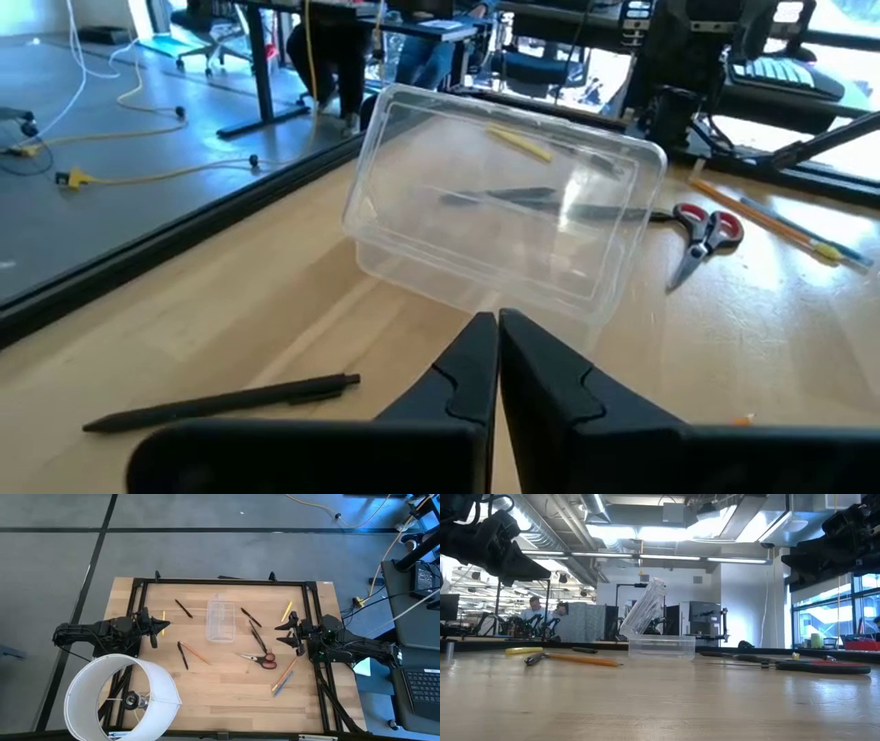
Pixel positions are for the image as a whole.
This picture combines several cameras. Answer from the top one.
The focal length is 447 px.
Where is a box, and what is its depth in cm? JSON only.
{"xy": [502, 206], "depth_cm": 28.7}
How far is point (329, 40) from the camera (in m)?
2.369
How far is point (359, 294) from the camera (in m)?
0.344
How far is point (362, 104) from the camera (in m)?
2.701
